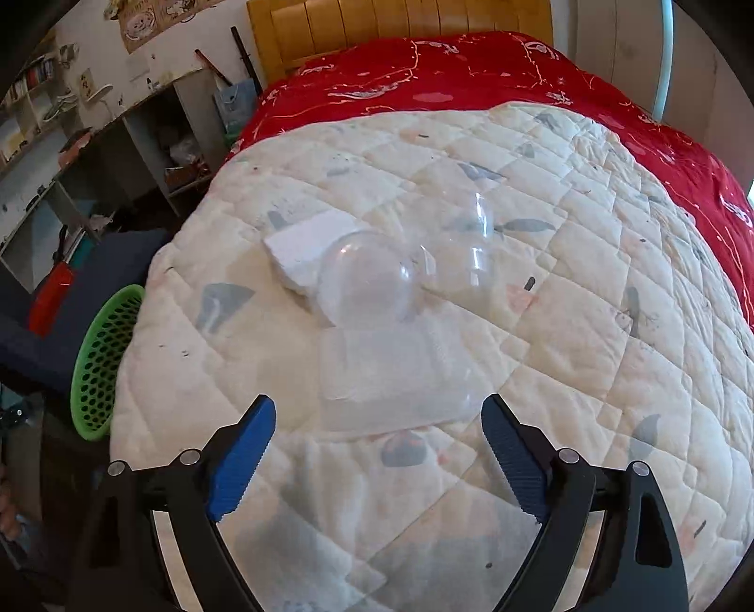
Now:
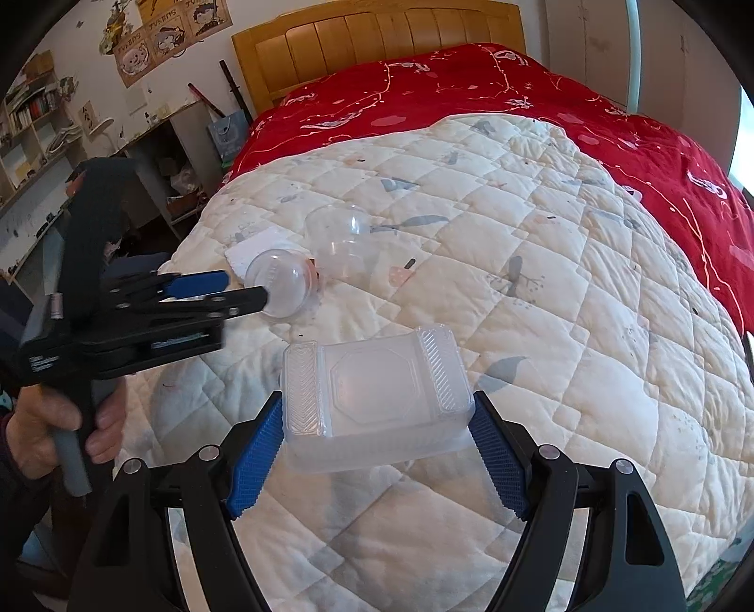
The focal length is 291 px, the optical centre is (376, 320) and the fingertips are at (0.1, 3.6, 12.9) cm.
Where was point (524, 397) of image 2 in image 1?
[664, 459]
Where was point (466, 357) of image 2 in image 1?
[611, 415]
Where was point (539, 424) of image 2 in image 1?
[675, 487]
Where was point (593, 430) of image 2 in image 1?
[705, 485]
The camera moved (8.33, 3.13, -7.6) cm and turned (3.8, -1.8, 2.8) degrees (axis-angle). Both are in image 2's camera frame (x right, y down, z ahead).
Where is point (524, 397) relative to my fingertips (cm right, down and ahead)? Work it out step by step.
Match in image 1: (664, 459)
Lens distortion: too large to triangulate
Depth ≈ 15.1 cm
Right of the camera ≈ 8.7 cm
Down from the camera ≈ 4.5 cm
From the fingertips = (right, down, depth) - fingertips = (8.7, 4.5, 15.1) - (0.1, 3.6, 12.9) = (8.6, 0.9, 2.2) cm
If I closed now, would that point be between the fingertips? no
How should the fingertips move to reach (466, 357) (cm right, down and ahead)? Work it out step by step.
Match in image 1: (611, 415)
Lens distortion: too large to triangulate
Depth ≈ 18.9 cm
Right of the camera ≈ 6.1 cm
Down from the camera ≈ 2.5 cm
From the fingertips = (right, down, depth) - fingertips = (6.1, 2.5, 18.9) - (0.1, 3.6, 12.9) = (6.0, -1.1, 6.0) cm
If I closed now, would that point be between the fingertips? no
